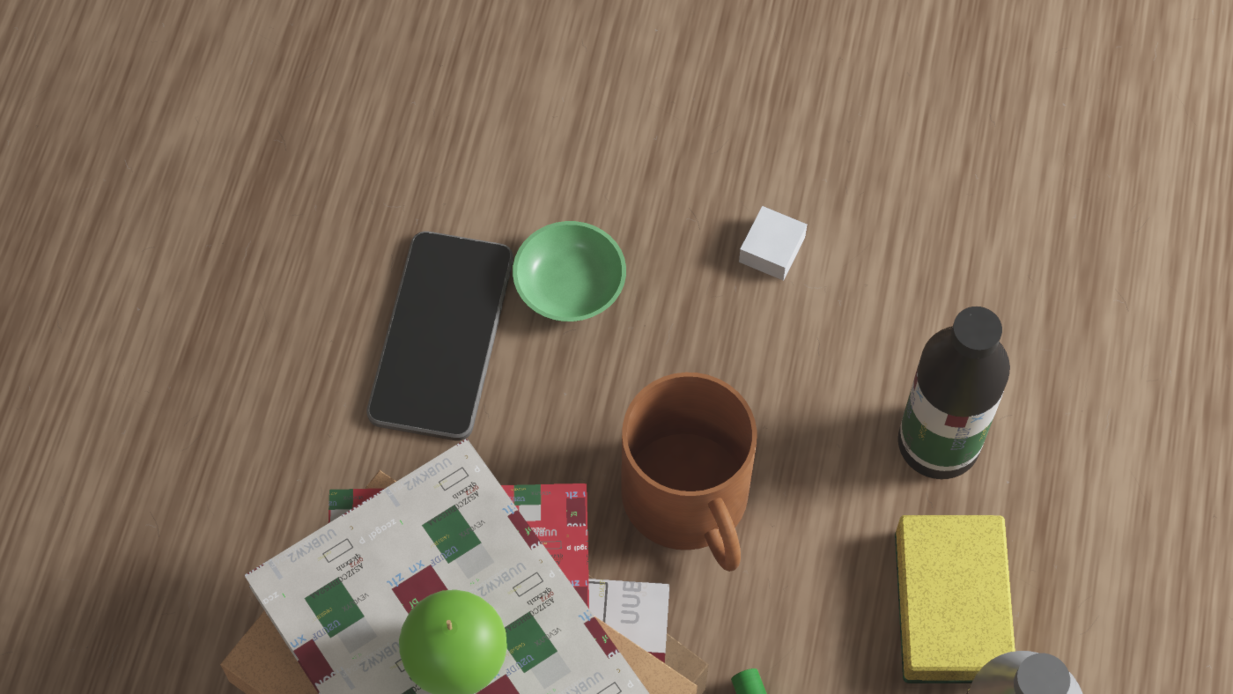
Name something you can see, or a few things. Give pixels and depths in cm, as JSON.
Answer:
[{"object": "phone", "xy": [440, 335], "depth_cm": 152.9}, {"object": "block", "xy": [772, 243], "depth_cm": 154.9}]

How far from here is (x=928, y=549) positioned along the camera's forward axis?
143.8 cm

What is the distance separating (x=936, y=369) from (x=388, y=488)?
1.149 ft

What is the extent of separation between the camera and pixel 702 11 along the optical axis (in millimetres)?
1658

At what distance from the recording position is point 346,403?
151.5 cm

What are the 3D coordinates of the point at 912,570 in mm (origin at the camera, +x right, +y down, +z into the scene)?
(193, 146, 1431)

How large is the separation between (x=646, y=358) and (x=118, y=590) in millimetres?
390

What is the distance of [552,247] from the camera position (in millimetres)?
1561

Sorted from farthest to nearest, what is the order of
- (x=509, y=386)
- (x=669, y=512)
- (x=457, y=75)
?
(x=457, y=75) → (x=509, y=386) → (x=669, y=512)

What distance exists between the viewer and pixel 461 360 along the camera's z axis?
1.52 metres

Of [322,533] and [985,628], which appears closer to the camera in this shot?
[322,533]

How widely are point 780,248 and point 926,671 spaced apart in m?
0.32

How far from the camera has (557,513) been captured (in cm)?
134.6

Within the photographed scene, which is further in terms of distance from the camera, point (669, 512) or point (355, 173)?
point (355, 173)

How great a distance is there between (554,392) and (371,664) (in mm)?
300

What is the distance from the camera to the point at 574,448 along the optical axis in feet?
4.92

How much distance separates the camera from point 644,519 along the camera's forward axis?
1447 mm

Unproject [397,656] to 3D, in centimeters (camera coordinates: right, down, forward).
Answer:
(-12.8, 18.1, 128.5)
